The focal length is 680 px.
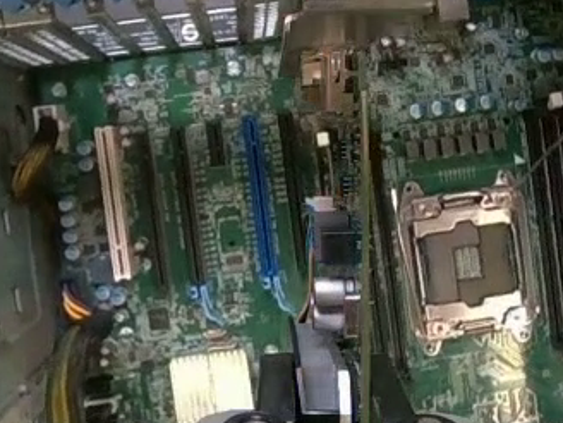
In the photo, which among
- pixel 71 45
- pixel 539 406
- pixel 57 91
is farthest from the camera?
pixel 539 406

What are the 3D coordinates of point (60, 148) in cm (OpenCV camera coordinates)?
(-12.4, -3.5, 38.0)

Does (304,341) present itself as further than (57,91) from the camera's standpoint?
No

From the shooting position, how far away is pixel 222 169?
1.269 feet

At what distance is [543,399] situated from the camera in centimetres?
40.7

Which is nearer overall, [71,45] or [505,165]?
[71,45]

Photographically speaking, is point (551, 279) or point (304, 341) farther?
point (551, 279)

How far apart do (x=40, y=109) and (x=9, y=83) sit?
0.020 m

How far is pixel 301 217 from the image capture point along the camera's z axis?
38.3 centimetres

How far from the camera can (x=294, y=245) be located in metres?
0.386

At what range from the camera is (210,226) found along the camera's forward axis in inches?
15.34

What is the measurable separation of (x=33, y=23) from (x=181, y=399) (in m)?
0.224

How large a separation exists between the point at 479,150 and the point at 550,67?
0.216ft

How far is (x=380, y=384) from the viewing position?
141mm

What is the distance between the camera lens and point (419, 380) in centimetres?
40.2

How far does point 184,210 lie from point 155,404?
0.113 metres

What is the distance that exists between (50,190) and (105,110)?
2.14 inches

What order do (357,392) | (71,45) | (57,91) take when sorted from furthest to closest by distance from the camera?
(57,91), (71,45), (357,392)

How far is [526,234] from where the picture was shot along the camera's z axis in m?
0.398

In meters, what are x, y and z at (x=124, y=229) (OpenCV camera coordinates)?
(-0.087, 0.010, 0.376)

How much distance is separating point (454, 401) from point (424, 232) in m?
0.101

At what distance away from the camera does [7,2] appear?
0.855ft

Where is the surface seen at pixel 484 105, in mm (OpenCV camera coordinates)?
(116, -60, 384)
